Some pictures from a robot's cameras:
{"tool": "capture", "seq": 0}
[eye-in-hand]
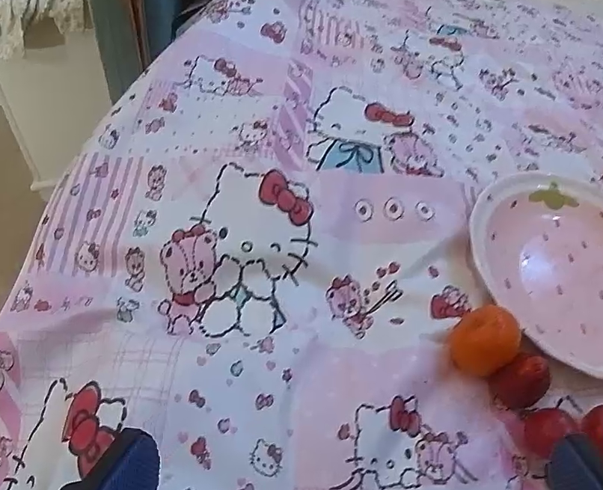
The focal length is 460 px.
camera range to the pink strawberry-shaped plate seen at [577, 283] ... 31.5 centimeters
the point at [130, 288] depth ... 28.7 centimeters
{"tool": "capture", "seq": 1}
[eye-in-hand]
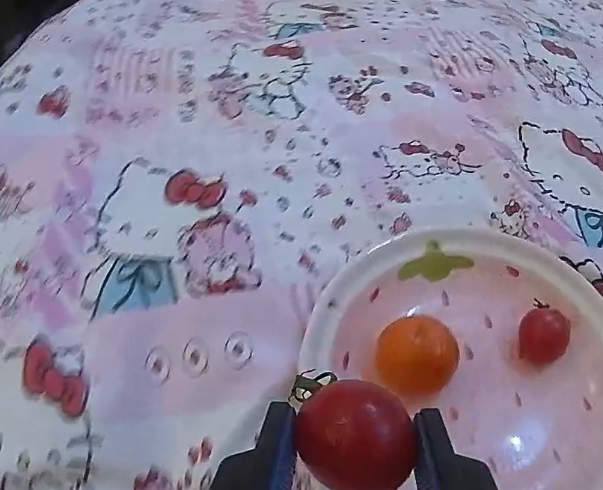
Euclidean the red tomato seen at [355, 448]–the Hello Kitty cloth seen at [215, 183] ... 24.0 centimeters
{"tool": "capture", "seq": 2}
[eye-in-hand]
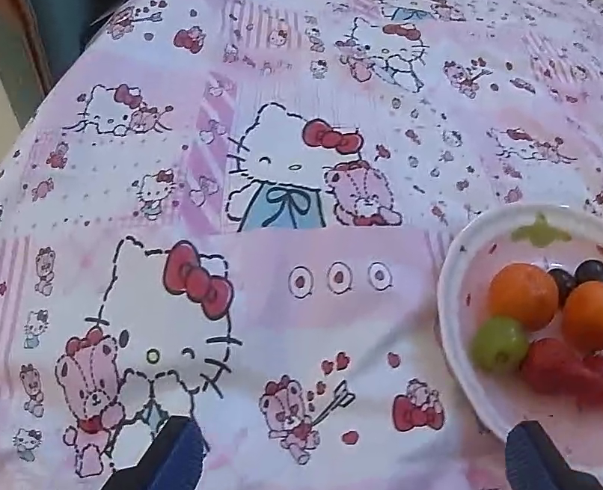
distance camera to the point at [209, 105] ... 33.5 centimeters
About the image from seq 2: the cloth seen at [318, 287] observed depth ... 25.9 centimeters
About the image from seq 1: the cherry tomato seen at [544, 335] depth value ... 23.4 centimeters
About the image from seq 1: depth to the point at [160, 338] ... 23.6 centimeters
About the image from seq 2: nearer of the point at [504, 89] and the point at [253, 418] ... the point at [253, 418]
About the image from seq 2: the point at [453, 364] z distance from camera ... 21.9 centimeters
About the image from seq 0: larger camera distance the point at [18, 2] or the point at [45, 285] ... the point at [18, 2]
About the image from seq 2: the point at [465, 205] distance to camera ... 30.6 centimeters
